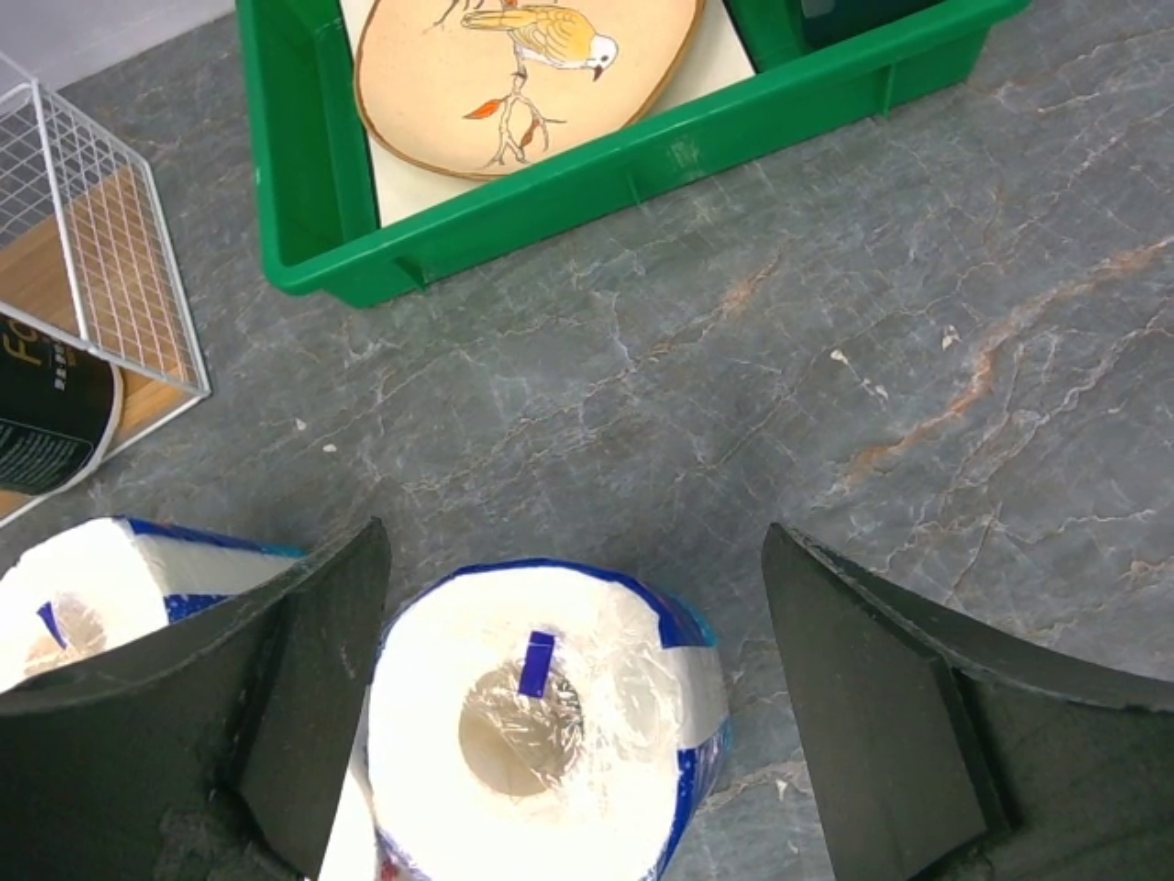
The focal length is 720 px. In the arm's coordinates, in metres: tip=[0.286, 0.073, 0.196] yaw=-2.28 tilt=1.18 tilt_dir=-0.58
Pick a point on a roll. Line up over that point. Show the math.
Roll: pixel (547, 729)
Spot straight below the gripper: (651, 580)
Gap right in the image: about -0.032 m
Gap up in the image: about -0.043 m
Image right, in the arm's axes = (cos(yaw), sin(yaw)) = (cos(-2.28), sin(-2.28)) = (-0.651, -0.759)
Image up, in the arm's axes = (-sin(yaw), cos(yaw)) = (0.759, -0.651)
Move = gap right * image right + gap up * image up = -0.032 * (-0.651, -0.759) + (-0.043) * (0.759, -0.651) = (-0.012, 0.052) m
Goal = tip + move = (0.286, 0.073) + (-0.012, 0.052) = (0.274, 0.125) m
Length of the move = sqrt((-0.012)^2 + 0.052^2) = 0.053 m
Lined up before the move (within 0.02 m)? 0.053 >= 0.02, so no
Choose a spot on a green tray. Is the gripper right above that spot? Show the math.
Green tray: pixel (303, 50)
Spot straight below the gripper: (651, 580)
Gap right in the image: about -0.228 m
Gap up in the image: about 0.349 m
Image right, in the arm's axes = (cos(yaw), sin(yaw)) = (cos(-2.28), sin(-2.28)) = (-0.651, -0.759)
Image up, in the arm's axes = (-sin(yaw), cos(yaw)) = (0.759, -0.651)
Move = gap right * image right + gap up * image up = -0.228 * (-0.651, -0.759) + 0.349 * (0.759, -0.651) = (0.413, -0.054) m
Goal = tip + move = (0.286, 0.073) + (0.413, -0.054) = (0.699, 0.019) m
Length of the move = sqrt(0.413^2 + (-0.054)^2) = 0.417 m
Lined up (within 0.02 m)? 0.417 >= 0.02, so no
